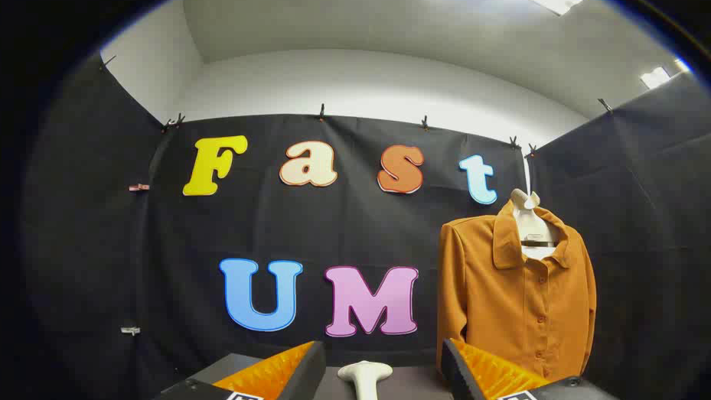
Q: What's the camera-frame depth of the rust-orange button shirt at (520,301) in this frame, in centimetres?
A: 37.3
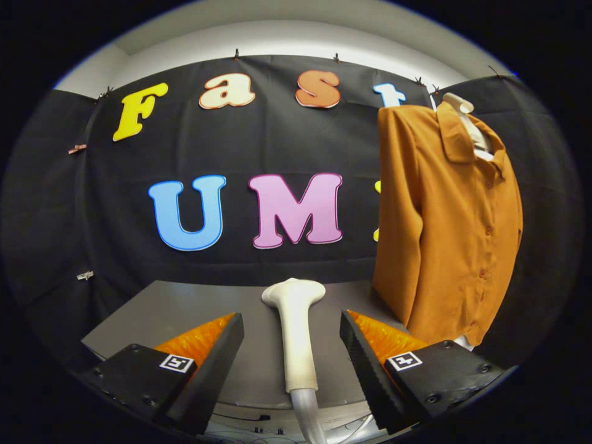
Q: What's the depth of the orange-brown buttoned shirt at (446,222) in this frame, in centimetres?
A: 25.0
